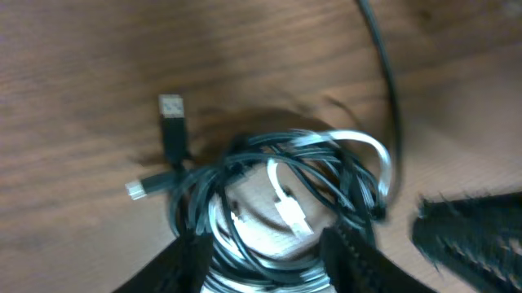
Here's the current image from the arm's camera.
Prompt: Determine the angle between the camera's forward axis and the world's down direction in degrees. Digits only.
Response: 11

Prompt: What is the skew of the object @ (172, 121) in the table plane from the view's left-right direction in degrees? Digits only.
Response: 70

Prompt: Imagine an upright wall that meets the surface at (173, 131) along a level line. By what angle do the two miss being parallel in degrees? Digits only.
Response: 84

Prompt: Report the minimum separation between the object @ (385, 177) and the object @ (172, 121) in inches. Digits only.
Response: 2.5

